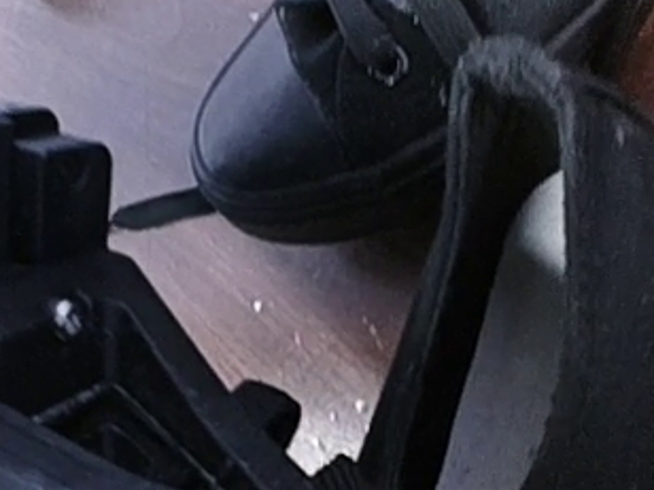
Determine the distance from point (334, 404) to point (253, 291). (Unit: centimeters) 5.2 centimetres.
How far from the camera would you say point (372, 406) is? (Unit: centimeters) 19.7 centimetres.
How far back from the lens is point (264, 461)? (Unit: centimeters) 10.3 centimetres.
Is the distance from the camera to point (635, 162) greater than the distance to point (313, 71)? No.
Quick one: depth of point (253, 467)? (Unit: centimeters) 10.2 centimetres.
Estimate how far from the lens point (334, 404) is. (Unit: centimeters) 20.6 centimetres.
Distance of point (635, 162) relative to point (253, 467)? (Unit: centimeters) 7.2 centimetres.
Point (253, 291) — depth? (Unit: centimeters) 23.9 centimetres.
